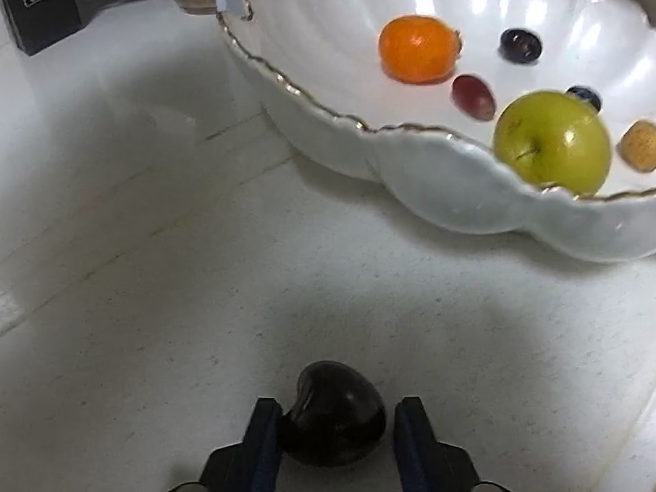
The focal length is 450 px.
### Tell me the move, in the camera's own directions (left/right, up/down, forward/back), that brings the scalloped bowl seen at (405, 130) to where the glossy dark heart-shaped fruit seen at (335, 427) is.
0.6in to the left, 2.9in down and 0.4in forward

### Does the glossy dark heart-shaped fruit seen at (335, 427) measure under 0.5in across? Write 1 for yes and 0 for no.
0

